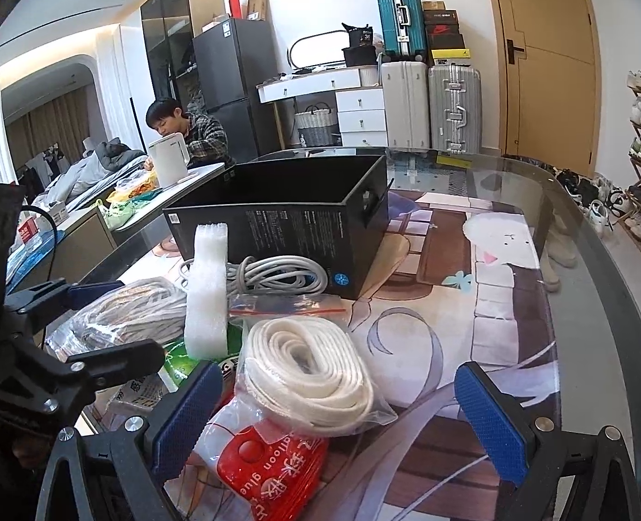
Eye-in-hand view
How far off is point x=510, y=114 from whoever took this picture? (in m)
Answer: About 1.680 meters.
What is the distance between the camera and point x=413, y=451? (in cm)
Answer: 10.7 centimeters.
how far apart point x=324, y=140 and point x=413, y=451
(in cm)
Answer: I get 226.3 centimeters.
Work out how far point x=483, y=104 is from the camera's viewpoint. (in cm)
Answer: Looks like 174.4 centimeters.
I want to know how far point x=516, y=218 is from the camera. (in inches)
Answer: Maybe 10.6 inches.
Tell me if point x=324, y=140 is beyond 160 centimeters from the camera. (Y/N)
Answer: Y.
